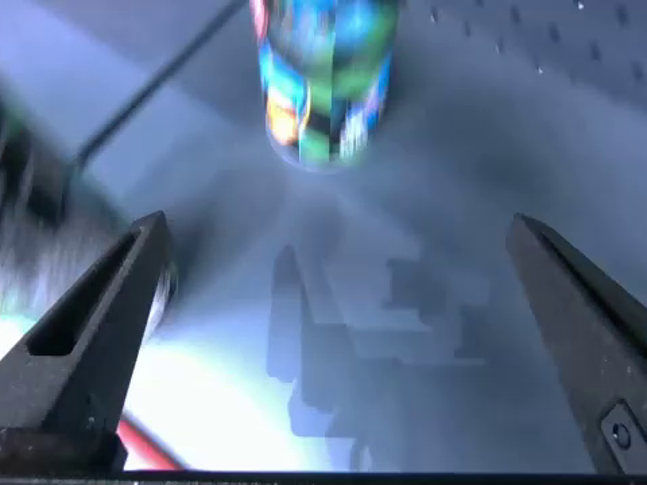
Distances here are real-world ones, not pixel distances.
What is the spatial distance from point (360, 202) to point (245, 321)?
0.278 feet

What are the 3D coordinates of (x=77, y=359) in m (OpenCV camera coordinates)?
(-0.041, 0.019, 0.071)

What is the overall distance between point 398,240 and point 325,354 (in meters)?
0.068

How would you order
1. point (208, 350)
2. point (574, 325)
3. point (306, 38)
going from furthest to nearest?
1. point (208, 350)
2. point (306, 38)
3. point (574, 325)

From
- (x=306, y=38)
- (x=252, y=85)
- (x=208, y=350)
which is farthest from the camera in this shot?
(x=252, y=85)

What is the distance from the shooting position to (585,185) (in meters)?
0.241

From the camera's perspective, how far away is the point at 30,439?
58 mm

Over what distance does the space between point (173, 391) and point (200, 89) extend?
0.567 feet

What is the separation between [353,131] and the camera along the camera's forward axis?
0.713 feet

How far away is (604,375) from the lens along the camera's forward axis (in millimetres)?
85

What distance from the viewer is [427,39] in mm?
276

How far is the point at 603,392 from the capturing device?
85 millimetres

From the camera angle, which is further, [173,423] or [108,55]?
[108,55]

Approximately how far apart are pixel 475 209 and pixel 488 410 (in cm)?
9.8

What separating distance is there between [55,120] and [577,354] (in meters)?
0.282

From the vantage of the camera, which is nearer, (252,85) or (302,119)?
(302,119)

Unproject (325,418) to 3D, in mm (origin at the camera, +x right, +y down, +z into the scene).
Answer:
(0, 77, 192)

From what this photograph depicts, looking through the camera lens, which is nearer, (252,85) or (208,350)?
(208,350)

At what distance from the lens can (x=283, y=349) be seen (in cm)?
20.3

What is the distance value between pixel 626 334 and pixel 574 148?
19.6 cm

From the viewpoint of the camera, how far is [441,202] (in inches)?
9.23

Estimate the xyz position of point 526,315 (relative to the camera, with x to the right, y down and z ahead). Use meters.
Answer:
(0.095, 0.035, 0.213)

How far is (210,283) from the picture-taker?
0.215m
